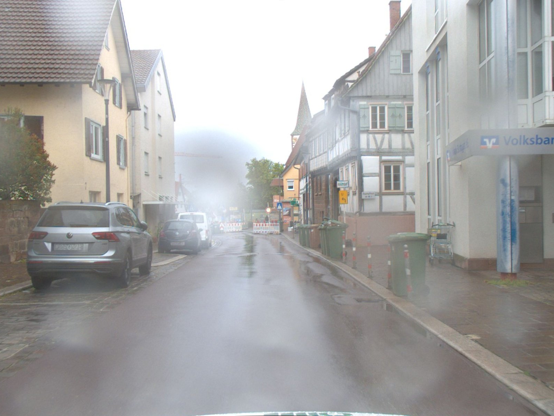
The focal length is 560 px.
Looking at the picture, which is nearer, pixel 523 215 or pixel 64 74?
pixel 523 215

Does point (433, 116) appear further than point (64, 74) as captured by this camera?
No

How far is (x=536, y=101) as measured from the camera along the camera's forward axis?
11.9 metres

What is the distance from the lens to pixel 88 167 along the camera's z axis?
23235mm

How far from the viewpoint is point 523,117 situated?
1202 cm

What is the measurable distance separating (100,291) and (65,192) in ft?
43.4

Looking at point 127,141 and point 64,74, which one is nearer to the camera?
point 64,74

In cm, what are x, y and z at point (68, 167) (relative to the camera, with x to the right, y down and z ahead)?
(-846, -157, 2269)

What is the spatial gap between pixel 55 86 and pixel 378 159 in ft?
47.2

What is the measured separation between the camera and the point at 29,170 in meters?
14.8

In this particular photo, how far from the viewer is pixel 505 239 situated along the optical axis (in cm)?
1101

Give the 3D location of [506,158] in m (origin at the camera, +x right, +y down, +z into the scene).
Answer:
(4.52, -0.93, 10.99)

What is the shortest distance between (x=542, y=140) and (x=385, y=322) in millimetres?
4721

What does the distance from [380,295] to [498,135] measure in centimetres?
382

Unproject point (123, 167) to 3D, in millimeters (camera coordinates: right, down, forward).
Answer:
(-7903, -1963, 28886)

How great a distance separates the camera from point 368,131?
85.6ft

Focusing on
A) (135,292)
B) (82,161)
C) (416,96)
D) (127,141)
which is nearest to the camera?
(135,292)

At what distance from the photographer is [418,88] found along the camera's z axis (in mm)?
20859

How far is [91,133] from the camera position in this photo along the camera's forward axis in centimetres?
2345

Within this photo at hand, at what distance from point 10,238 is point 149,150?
20853 millimetres

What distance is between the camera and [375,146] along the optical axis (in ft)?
85.7

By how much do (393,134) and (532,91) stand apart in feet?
46.6

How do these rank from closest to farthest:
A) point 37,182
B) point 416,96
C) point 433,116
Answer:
point 37,182 → point 433,116 → point 416,96
